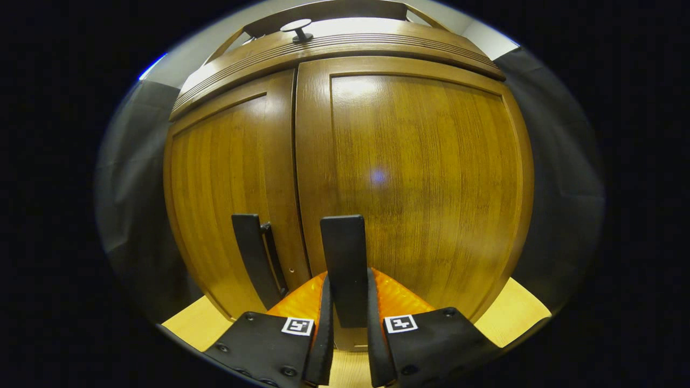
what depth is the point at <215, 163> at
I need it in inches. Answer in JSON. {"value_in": 6.2}
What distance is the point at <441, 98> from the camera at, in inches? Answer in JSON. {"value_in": 4.9}
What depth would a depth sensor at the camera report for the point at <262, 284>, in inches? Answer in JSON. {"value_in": 5.2}
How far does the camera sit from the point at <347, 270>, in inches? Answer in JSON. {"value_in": 4.6}
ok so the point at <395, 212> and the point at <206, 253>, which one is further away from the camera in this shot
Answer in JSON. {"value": "point at <206, 253>"}
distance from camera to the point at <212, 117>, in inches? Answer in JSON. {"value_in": 5.9}
